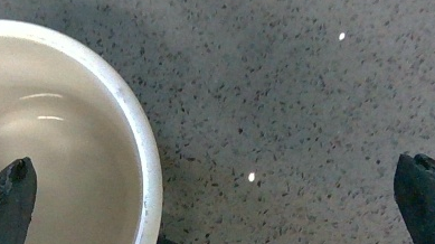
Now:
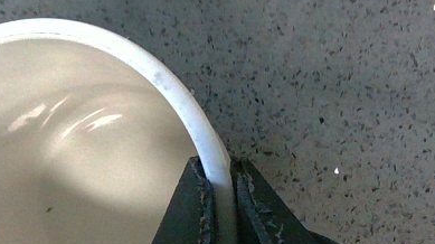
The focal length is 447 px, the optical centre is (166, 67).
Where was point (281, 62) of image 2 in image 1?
[206, 76]
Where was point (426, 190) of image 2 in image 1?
[328, 196]
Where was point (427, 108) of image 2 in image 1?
[332, 123]
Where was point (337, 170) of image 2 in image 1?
[252, 176]
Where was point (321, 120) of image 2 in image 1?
[240, 130]
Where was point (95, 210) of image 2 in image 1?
hidden
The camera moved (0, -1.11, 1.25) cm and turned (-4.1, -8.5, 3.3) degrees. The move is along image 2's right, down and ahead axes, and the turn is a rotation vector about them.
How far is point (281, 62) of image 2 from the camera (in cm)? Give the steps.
In image 1: (206, 76)
Lens distortion: small
With the camera's turn undone = (206, 76) rotated by (4.1, 8.5, -3.3) degrees = (274, 39)
Parallax in y = 39 − 62 = -23 px
Pixels from centre = 39 − 67 = -28 px
Depth = (focal length × move down − pixels from centre × move ahead) ÷ parallax = (447 × (-1.11) − (-28) × 1.25) ÷ (-23) = (-496.17 − (-35)) ÷ (-23) = -461.17 ÷ (-23) = 20.1 cm
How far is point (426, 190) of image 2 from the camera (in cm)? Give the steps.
In image 1: (328, 196)
Lens distortion: small
With the camera's turn undone = (328, 196) rotated by (4.1, 8.5, -3.3) degrees = (411, 158)
Parallax in y = 158 − 190 = -32 px
Pixels from centre = 158 − 67 = 91 px
Depth = (focal length × move down − pixels from centre × move ahead) ÷ parallax = (447 × (-1.11) − 91 × 1.25) ÷ (-32) = (-496.17 − 113.75) ÷ (-32) = -609.92 ÷ (-32) = 19.1 cm
